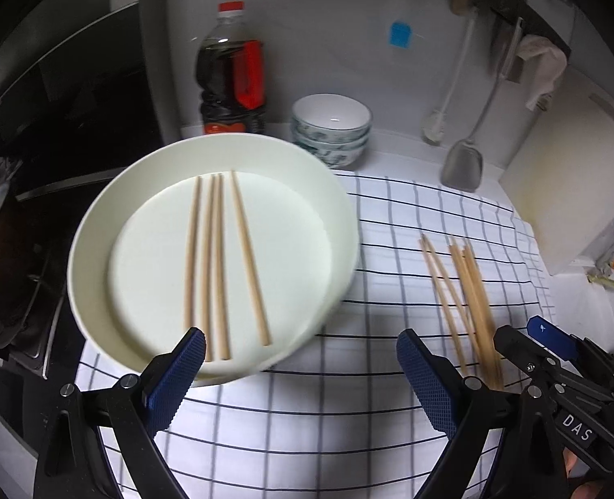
3D dist the spot at pixel [483, 287] to the spot at pixel [202, 390] (cm) = 37
distance camera to the spot at pixel [397, 421] (cm) = 19
far object the spot at pixel [202, 390] vs the spot at pixel [142, 214] = spot at pixel [142, 214]
proximity winner the spot at pixel [378, 349] vs the spot at pixel [455, 105] = spot at pixel [378, 349]
the spot at pixel [494, 191] to the spot at pixel [483, 287] depth separation (cm) = 16
